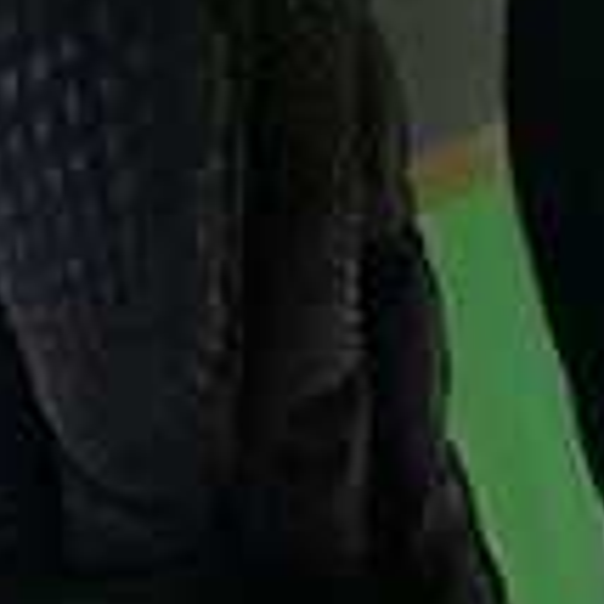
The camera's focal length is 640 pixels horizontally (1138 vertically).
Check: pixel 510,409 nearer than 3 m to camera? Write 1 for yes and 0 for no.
1

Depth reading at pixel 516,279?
about 1.41 m

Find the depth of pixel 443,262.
about 1.38 m

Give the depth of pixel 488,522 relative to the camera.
about 1.34 m

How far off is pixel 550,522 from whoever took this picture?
about 1.36 m

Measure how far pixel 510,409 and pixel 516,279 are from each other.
about 0.15 m

